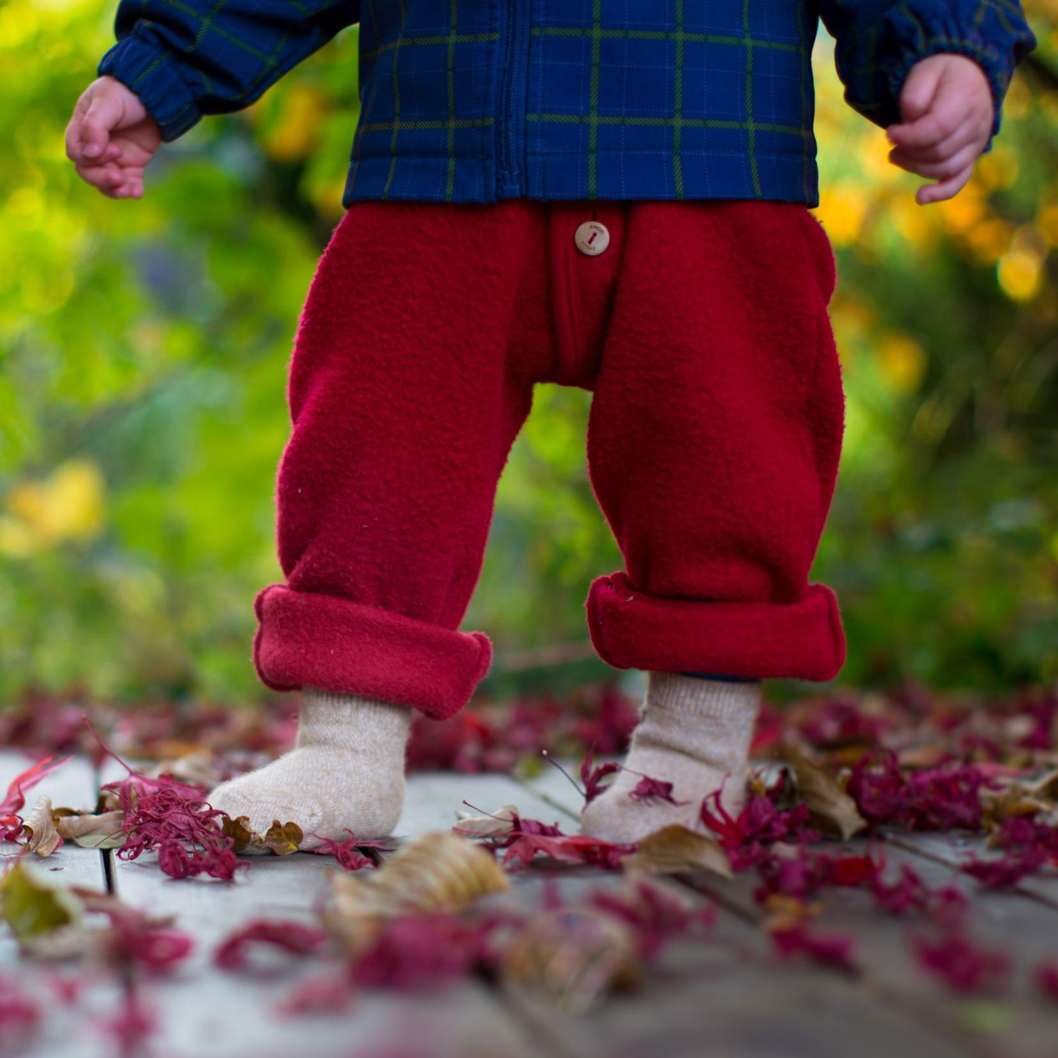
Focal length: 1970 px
1. Roughly how long would you say the rolled pant cuff @ 716,633 is (m)? A rough figure will do. Format: JSON
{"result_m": 0.12}
2. How long is the brown dried leaf @ 413,885 please (m)? A rough figure will do. Format: JSON
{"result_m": 0.07}
3. Looking at the picture, what's the actual width of the red fleece pants (m)? A rough figure will do. Format: JSON
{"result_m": 0.28}
4. What's the elastic sleeve cuff @ 945,43's width (m)? A rough figure will do. Format: JSON
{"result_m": 0.06}
5. Which is farther from the spot the photo was taken from, the beige wool sock @ 329,773 or the brown dried leaf @ 413,885? Format: JSON
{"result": "beige wool sock"}
